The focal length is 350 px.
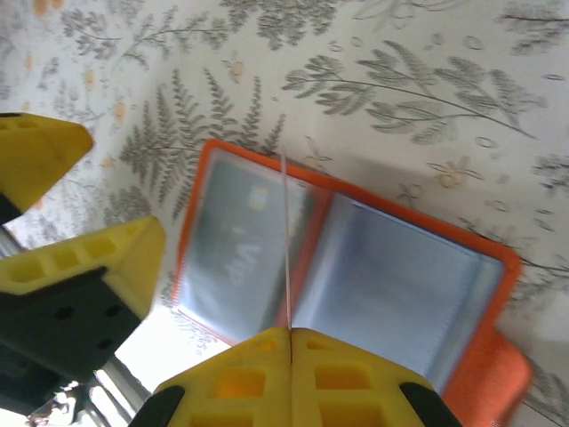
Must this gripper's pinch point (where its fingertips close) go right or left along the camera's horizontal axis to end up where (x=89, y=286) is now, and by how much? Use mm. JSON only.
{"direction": "left", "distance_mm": 68}

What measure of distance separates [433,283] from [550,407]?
0.179 ft

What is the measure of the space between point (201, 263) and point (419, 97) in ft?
0.435

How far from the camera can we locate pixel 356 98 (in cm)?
15.4

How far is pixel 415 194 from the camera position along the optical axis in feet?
0.463

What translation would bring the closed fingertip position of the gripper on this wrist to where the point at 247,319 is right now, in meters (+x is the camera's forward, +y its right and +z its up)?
(0.082, -0.021, -0.018)

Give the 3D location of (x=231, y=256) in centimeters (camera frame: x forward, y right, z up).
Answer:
(17.4, -2.8, -2.2)

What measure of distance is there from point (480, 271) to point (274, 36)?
0.147m

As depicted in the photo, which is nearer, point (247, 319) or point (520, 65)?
point (520, 65)

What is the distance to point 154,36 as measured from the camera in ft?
0.783

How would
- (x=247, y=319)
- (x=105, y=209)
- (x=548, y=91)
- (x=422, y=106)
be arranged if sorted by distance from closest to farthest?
(x=548, y=91) < (x=422, y=106) < (x=247, y=319) < (x=105, y=209)

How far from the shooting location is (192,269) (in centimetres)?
19.1

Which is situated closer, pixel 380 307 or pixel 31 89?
pixel 380 307

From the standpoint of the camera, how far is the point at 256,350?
0.252ft

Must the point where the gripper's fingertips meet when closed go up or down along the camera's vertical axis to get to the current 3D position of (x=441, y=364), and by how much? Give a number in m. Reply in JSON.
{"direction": "down", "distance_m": 0.023}

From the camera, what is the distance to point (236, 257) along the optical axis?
17.6 centimetres

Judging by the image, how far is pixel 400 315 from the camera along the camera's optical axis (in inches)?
5.55

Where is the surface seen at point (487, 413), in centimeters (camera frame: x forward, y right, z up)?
(12.7, 7.4, -7.4)

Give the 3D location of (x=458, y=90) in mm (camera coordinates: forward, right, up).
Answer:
(130, 65, 46)

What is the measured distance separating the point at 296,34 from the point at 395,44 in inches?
2.06

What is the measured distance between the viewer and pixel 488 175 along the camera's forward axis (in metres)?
0.126

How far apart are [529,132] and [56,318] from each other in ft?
0.563

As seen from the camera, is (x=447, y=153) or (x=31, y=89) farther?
(x=31, y=89)

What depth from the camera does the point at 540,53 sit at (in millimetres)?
115

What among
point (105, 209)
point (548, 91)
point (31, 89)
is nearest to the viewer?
point (548, 91)

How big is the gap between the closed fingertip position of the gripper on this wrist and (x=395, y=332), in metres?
0.067

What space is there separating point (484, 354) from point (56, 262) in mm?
158
